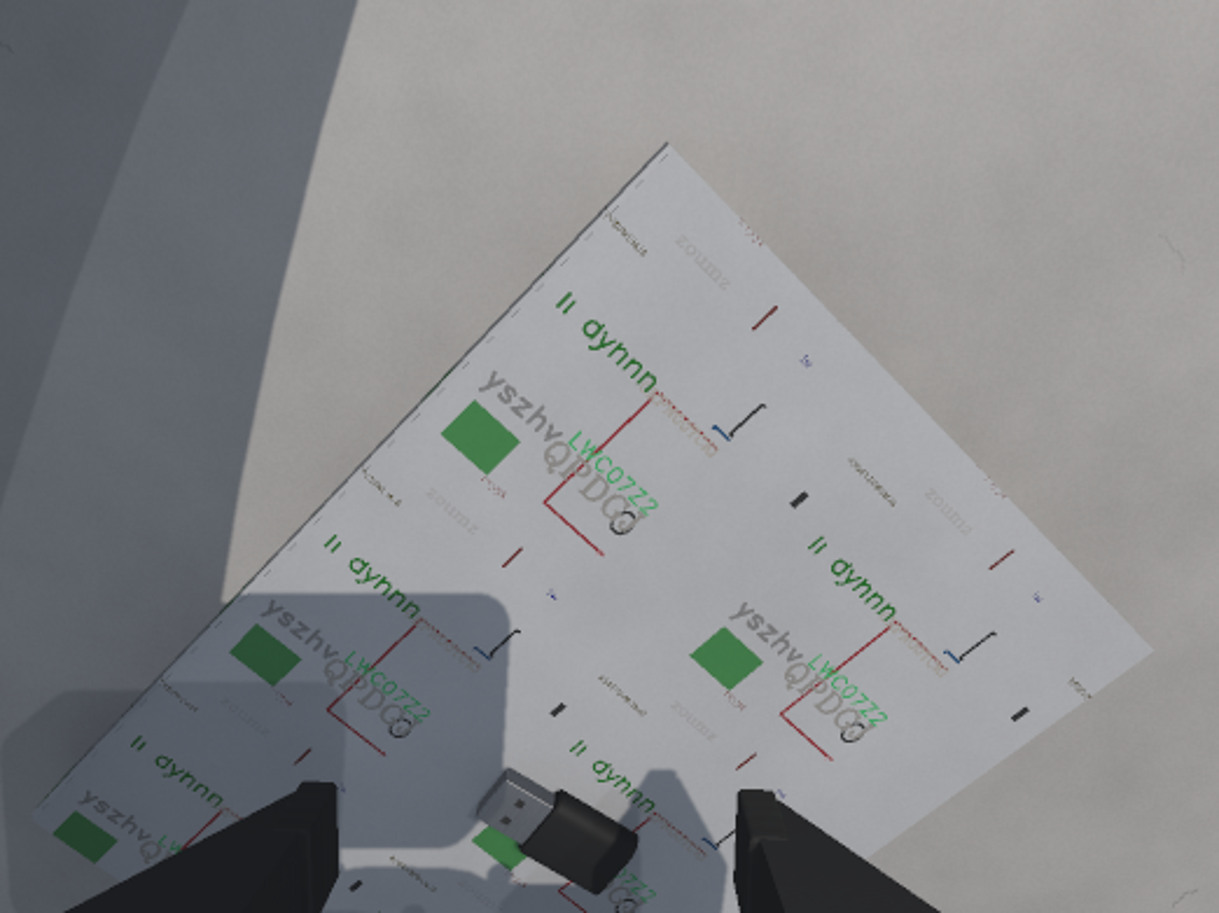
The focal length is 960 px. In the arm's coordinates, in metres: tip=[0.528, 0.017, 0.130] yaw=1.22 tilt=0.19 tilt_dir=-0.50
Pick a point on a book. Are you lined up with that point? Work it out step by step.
Book: pixel (610, 631)
Where the gripper would land: (560, 671)
Error right in the image: about 0.010 m
Error up in the image: about 0.009 m
Image right, in the arm's axes = (cos(yaw), sin(yaw)) = (cos(1.22), sin(1.22)) = (0.344, 0.939)
Image up, in the arm's axes = (-sin(yaw), cos(yaw)) = (-0.939, 0.344)
Move = error right * image right + error up * image up = 0.010 * (0.344, 0.939) + 0.009 * (-0.939, 0.344) = (-0.005, 0.012) m
Target = tip + move = (0.528, 0.017) + (-0.005, 0.012) = (0.523, 0.029) m
Length of the move = sqrt((-0.005)^2 + 0.012^2) = 0.013 m
Lined up (within 0.02 m)? 0.013 < 0.02, so yes
